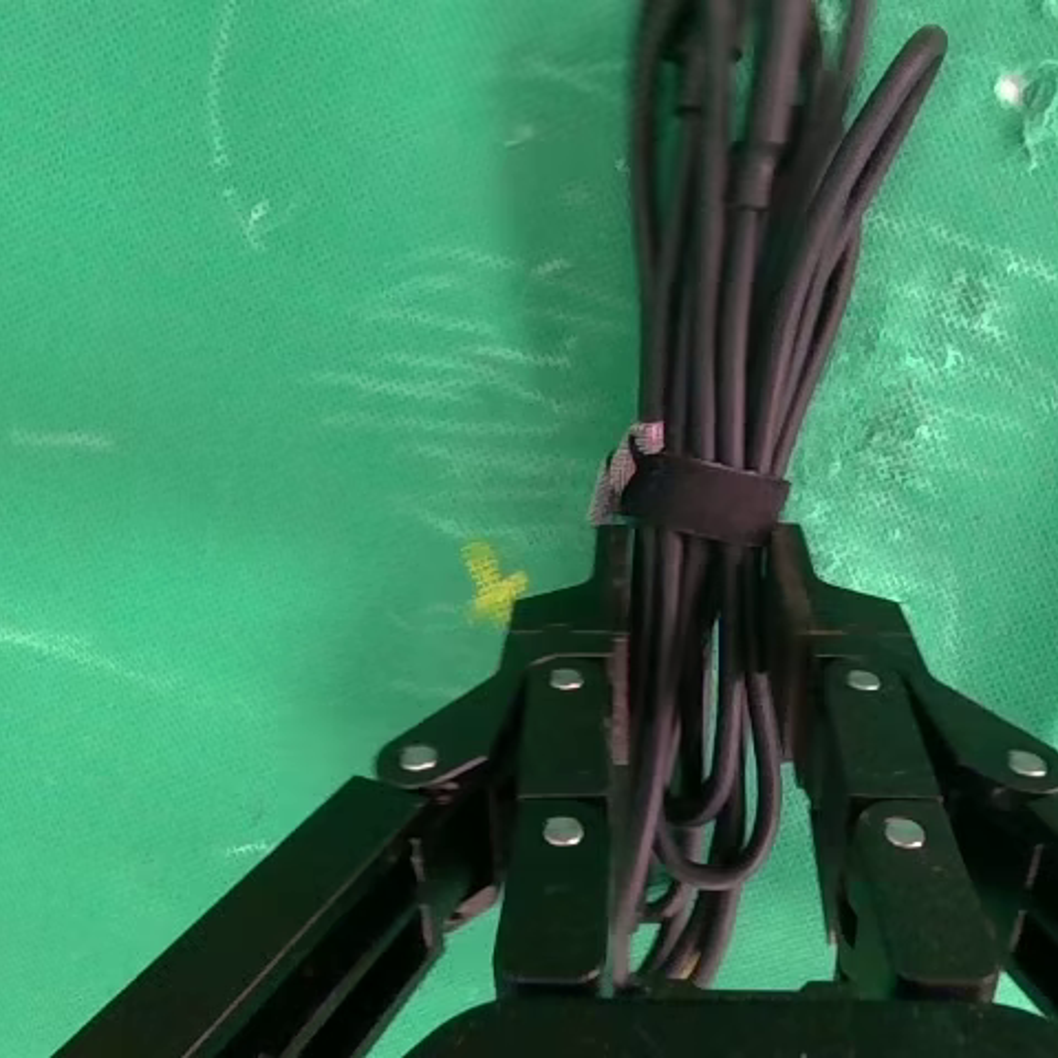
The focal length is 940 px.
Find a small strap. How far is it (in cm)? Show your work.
Position in the image: (697, 497)
Edges: (629, 481), (779, 517)
Apparent size = sqrt((779 - 629)^2 + (517 - 481)^2) = 154 px
Actual size ≈ 2.4 cm
Distance from the camera = focal length * actual size / apparent size = 940 * 2.4 / 154 = 14.6 cm
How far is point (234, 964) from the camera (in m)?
0.080
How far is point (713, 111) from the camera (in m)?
0.134
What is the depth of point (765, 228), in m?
0.139
